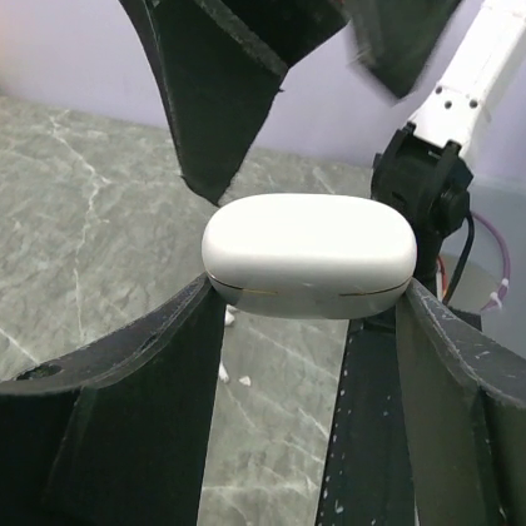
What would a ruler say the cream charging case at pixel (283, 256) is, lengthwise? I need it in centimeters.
Approximately 5 centimeters.
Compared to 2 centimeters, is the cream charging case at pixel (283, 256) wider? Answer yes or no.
Yes.
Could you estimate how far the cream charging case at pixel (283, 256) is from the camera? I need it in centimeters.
Approximately 12 centimeters.
